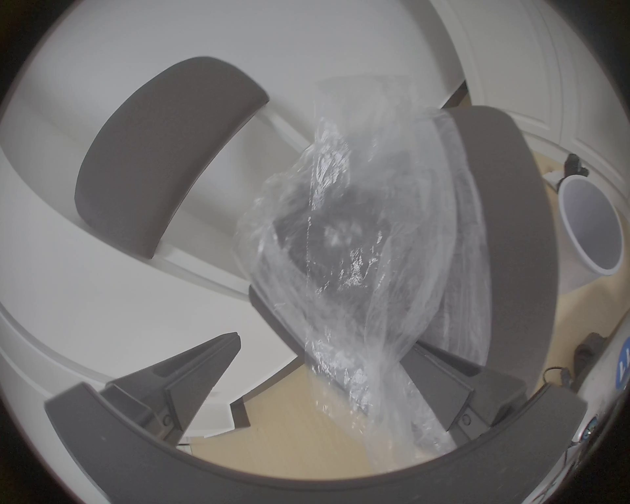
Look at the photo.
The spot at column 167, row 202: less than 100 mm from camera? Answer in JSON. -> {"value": false}
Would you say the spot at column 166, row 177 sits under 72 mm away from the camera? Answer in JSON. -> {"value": false}
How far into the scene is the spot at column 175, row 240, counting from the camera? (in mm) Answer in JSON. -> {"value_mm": 242}
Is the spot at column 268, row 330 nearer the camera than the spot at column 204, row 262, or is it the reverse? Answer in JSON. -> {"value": "spot at column 204, row 262"}
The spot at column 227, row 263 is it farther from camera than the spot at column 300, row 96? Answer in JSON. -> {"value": false}
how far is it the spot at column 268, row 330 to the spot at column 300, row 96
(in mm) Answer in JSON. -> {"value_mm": 661}
